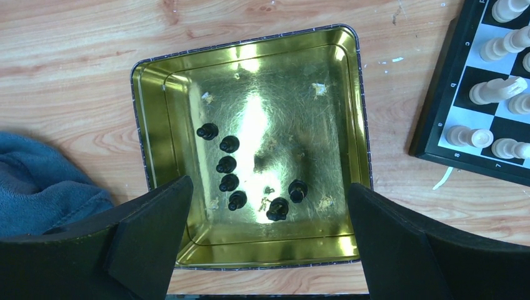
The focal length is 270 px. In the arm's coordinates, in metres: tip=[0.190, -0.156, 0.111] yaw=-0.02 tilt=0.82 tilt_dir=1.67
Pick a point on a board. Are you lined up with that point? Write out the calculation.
Board: pixel (462, 70)
Spot straight below the gripper: (283, 166)
Error right in the picture ≈ 0.138 m
Error up in the picture ≈ 0.081 m
Picture right, in the arm's axes = (cos(yaw), sin(yaw)) = (cos(-0.02), sin(-0.02)) = (1.000, -0.020)
Picture up, in the arm's axes = (-sin(yaw), cos(yaw)) = (0.020, 1.000)
Move = error right × picture right + error up × picture up = 0.138 × (1.000, -0.020) + 0.081 × (0.020, 1.000) = (0.140, 0.078) m
New position = tip + move = (0.190, -0.156) + (0.140, 0.078) = (0.330, -0.078) m
Distance to move = √(0.140² + 0.078²) = 0.160 m
Lined up (within 0.02 m)? 0.160 ≥ 0.02, so no
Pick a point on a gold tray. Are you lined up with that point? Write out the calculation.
Gold tray: pixel (273, 87)
Spot straight below the gripper: (283, 166)
Error right in the picture ≈ -0.009 m
Error up in the picture ≈ 0.070 m
Picture right, in the arm's axes = (cos(yaw), sin(yaw)) = (cos(-0.02), sin(-0.02)) = (1.000, -0.020)
Picture up, in the arm's axes = (-sin(yaw), cos(yaw)) = (0.020, 1.000)
Move = error right × picture right + error up × picture up = -0.009 × (1.000, -0.020) + 0.070 × (0.020, 1.000) = (-0.008, 0.070) m
New position = tip + move = (0.190, -0.156) + (-0.008, 0.070) = (0.182, -0.086) m
Distance to move = √((-0.008)² + 0.070²) = 0.070 m
Lined up (within 0.02 m)? 0.070 ≥ 0.02, so no
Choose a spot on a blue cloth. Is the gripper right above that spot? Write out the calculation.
Blue cloth: pixel (50, 195)
Spot straight below the gripper: (283, 166)
Error right in the picture ≈ -0.201 m
Error up in the picture ≈ -0.028 m
Picture right, in the arm's axes = (cos(yaw), sin(yaw)) = (cos(-0.02), sin(-0.02)) = (1.000, -0.020)
Picture up, in the arm's axes = (-sin(yaw), cos(yaw)) = (0.020, 1.000)
Move = error right × picture right + error up × picture up = -0.201 × (1.000, -0.020) + (-0.028) × (0.020, 1.000) = (-0.202, -0.024) m
New position = tip + move = (0.190, -0.156) + (-0.202, -0.024) = (-0.012, -0.180) m
Distance to move = √((-0.202)² + (-0.024)²) = 0.203 m
Lined up (within 0.02 m)? 0.203 ≥ 0.02, so no
